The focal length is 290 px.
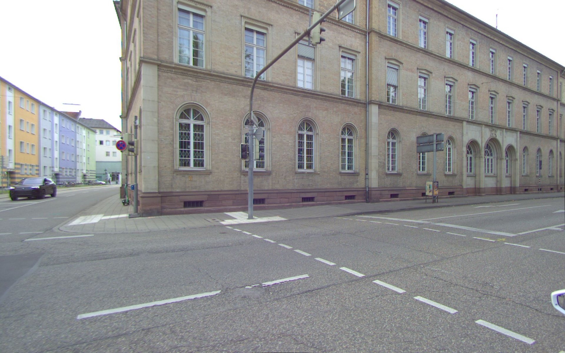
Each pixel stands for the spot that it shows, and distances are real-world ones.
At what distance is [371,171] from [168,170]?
1154cm

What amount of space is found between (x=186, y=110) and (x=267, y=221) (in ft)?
20.0

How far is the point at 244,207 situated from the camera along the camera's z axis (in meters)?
13.6

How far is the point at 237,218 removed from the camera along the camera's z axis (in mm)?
11507

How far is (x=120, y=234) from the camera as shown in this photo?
8272 mm

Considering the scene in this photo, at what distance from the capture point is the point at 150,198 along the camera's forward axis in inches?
451

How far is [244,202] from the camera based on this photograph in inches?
537

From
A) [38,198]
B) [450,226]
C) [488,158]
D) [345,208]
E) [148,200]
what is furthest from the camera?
[488,158]

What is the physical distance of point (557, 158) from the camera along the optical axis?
34.6 meters

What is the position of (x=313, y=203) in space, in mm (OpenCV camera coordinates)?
(1571, 1281, 15608)

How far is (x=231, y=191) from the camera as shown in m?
13.3

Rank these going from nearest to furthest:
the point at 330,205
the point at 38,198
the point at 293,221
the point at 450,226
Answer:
1. the point at 450,226
2. the point at 293,221
3. the point at 330,205
4. the point at 38,198

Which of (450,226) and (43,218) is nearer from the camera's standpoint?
(450,226)

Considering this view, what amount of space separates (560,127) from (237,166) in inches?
1644

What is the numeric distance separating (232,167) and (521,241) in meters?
10.6

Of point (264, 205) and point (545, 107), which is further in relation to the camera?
point (545, 107)

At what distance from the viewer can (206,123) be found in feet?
41.8

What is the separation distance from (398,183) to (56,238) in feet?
58.3

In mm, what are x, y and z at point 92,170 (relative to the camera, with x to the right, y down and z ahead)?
(-45136, -1861, 68013)

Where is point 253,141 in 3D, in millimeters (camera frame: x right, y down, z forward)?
(-1259, -1440, 11584)

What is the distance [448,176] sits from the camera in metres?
22.1

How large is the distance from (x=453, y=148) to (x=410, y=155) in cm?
530
